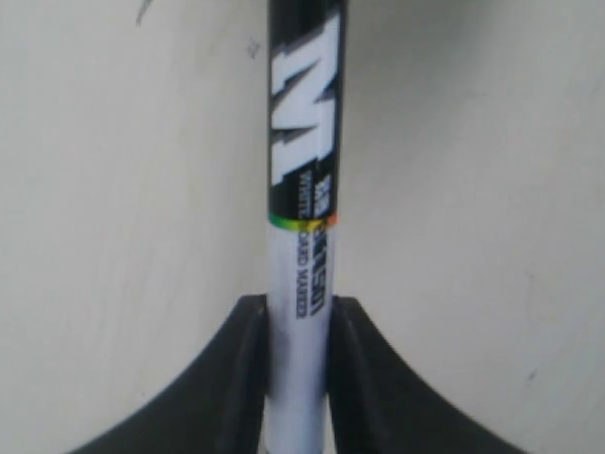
Question: Give the depth of the point at 449,72 relative to the camera. In cm, please. Roughly is fine.
Answer: 14

Question: Give the depth of the point at 0,220 relative to the camera. In cm, please. Roughly is fine.
Answer: 16

Question: Give the depth of the point at 460,218 relative to the camera. In cm, please. Roughly is fine.
Answer: 15

Question: Give the depth of the point at 282,195 relative to the camera. In cm, please. Roughly is fine.
Answer: 9

Question: Give the depth of the point at 146,79 relative to the camera. In cm, please. Roughly is fine.
Answer: 14

Question: Give the depth of the point at 238,58 relative to the camera. In cm, please. Roughly is fine.
Answer: 14

